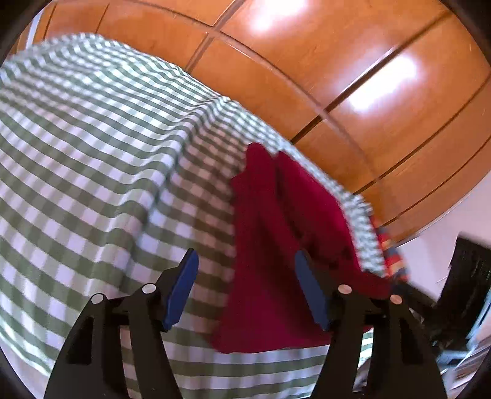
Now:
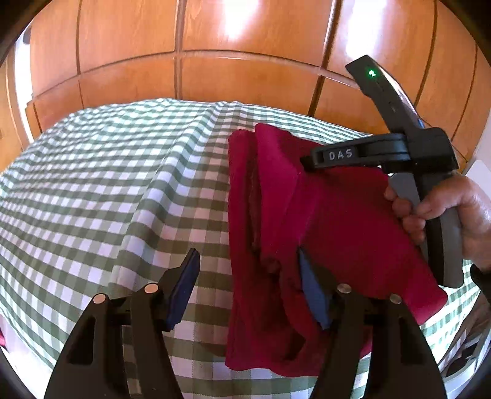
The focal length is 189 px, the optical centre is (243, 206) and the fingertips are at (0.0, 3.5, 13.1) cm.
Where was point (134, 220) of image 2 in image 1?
[135, 199]
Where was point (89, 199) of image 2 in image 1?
[76, 146]
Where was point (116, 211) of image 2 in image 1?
[106, 174]
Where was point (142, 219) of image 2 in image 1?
[143, 201]
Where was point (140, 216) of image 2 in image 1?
[142, 197]
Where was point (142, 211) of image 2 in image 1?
[144, 192]
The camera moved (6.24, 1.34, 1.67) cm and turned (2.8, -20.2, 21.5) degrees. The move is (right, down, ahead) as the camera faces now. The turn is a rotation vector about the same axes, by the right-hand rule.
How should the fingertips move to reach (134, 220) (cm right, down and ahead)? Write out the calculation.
Same point in image 1: (135, 199)
Lens distortion: noticeable, but triangulation still works here
Without the rotation = (135, 199) rotated by (-2.8, 20.2, -21.5) degrees = (216, 232)
Parallax in x = 216 − 134 = 82 px
Pixels from centre = 216 − 243 = -27 px
Depth = (focal length × move right − pixels from centre × move ahead) ÷ parallax = (189 × 6.24 − (-27) × 1.67) ÷ 82 = (1179.36 − (-45.09)) ÷ 82 = 1224.45 ÷ 82 = 14.9 cm
Right of the camera ≈ -9.7 cm
Down from the camera ≈ 1.3 cm
Offset = (right, down, depth) − fingertips = (-9.7, 1.3, 14.9) − (0.0, 3.5, 13.1) = (-9.7, -2.2, 1.8) cm
Is that point where the fingertips would close? no
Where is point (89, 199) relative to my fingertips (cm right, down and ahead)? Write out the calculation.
Same point in image 1: (76, 146)
Lens distortion: noticeable, but triangulation still works here
Without the rotation = (76, 146) rotated by (-2.8, 20.2, -21.5) degrees = (163, 208)
Parallax in x = 163 − 89 = 74 px
Pixels from centre = 163 − 243 = -80 px
Depth = (focal length × move right − pixels from centre × move ahead) ÷ parallax = (189 × 6.24 − (-80) × 1.67) ÷ 74 = (1179.36 − (-133.6)) ÷ 74 = 1312.96 ÷ 74 = 17.7 cm
Right of the camera ≈ -19.2 cm
Down from the camera ≈ -0.8 cm
Offset = (right, down, depth) − fingertips = (-19.2, -0.8, 17.7) − (0.0, 3.5, 13.1) = (-19.2, -4.3, 4.6) cm
Is that point where the fingertips would close? no
